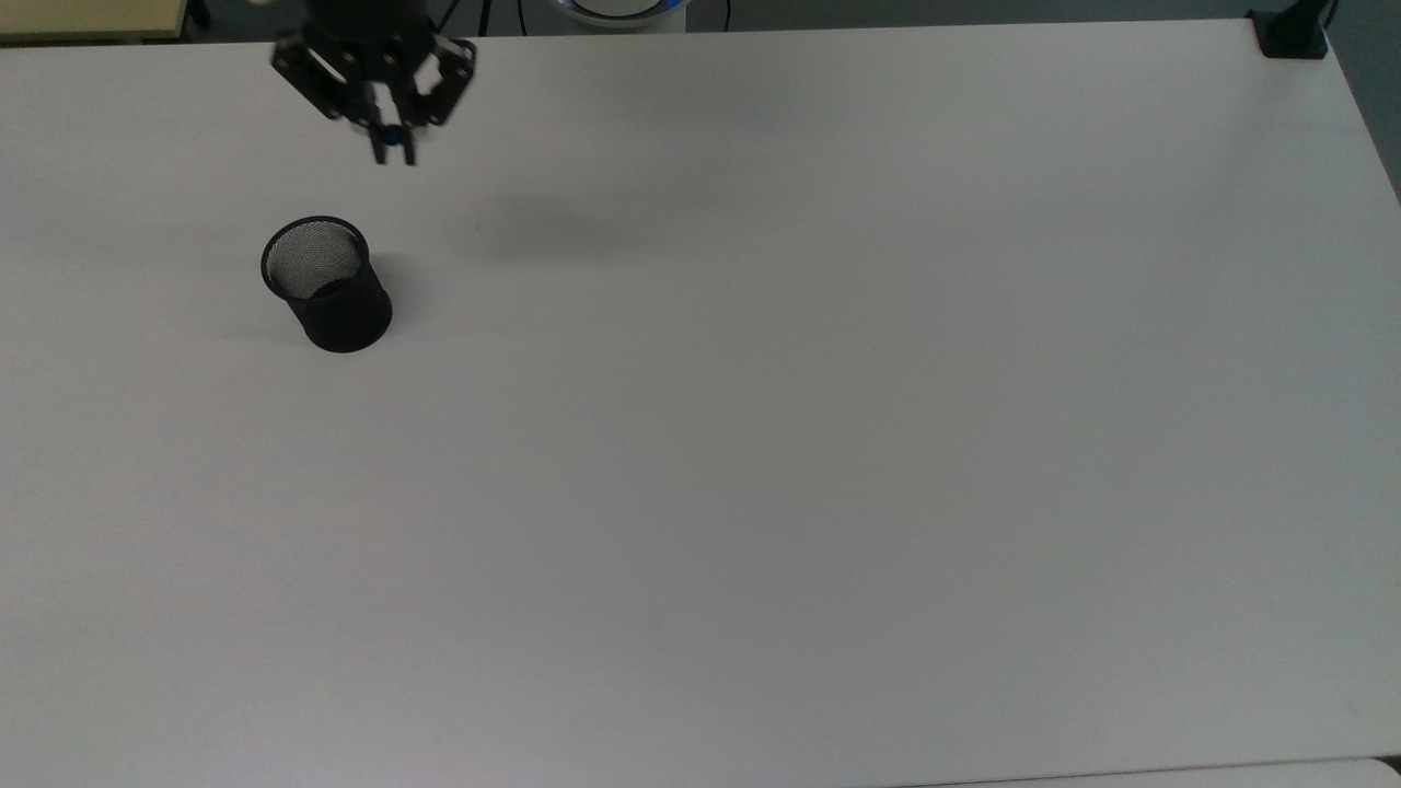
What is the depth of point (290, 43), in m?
0.63
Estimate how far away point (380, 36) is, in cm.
59.6
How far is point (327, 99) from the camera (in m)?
0.66
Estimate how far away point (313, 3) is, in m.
0.58
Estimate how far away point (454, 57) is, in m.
0.65
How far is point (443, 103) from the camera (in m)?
0.67
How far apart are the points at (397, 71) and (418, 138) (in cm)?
7.1
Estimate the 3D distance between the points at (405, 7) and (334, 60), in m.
0.08
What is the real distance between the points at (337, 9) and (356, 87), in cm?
7.7
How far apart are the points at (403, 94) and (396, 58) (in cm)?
3.1
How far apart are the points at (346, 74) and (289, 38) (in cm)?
4.1
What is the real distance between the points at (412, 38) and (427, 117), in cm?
6.4
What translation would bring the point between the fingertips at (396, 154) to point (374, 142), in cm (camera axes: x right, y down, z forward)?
-0.8, -0.3, -2.4
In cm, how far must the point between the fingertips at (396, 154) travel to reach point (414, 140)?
2.8
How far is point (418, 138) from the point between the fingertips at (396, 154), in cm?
3.2
